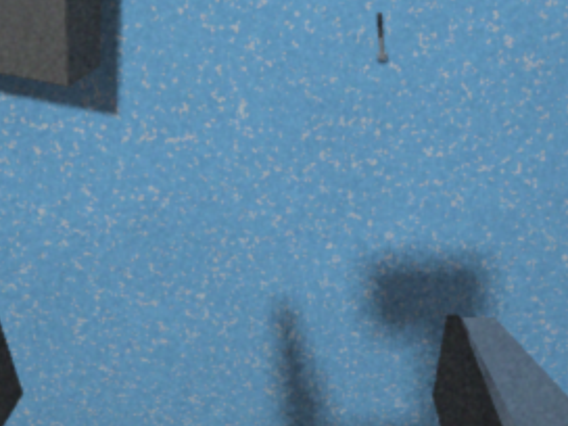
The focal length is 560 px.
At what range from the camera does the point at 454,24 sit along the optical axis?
0.273 metres

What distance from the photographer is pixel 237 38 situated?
28.1 centimetres

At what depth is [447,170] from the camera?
0.306 meters

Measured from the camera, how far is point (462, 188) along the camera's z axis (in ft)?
1.017

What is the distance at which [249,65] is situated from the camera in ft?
0.938

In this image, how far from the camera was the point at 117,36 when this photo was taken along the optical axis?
28.3 centimetres

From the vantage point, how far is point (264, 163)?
0.309 m

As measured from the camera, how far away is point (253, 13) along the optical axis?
0.903 feet
